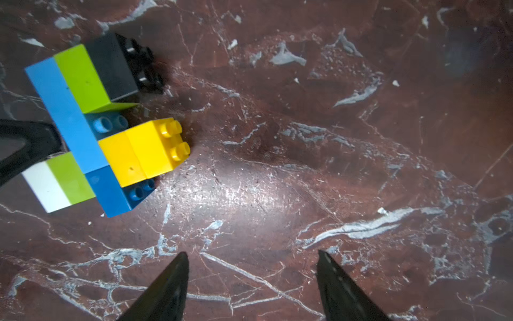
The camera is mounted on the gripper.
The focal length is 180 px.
<question>Calling sorted(objects, key=lambda o: o.y) on pixel coordinates with y pointing down, which is last, the black brick seen at (113, 64) or the white brick seen at (47, 186)?</question>
<answer>the white brick</answer>
<question>From the camera's view, which way should the gripper move to reach the black brick seen at (113, 64): right or left?</question>
<answer>left</answer>
<question>Viewed upside down, would the light-blue bar seen at (66, 111) look lower in the photo than the white brick seen at (47, 186)?</question>
<answer>yes</answer>
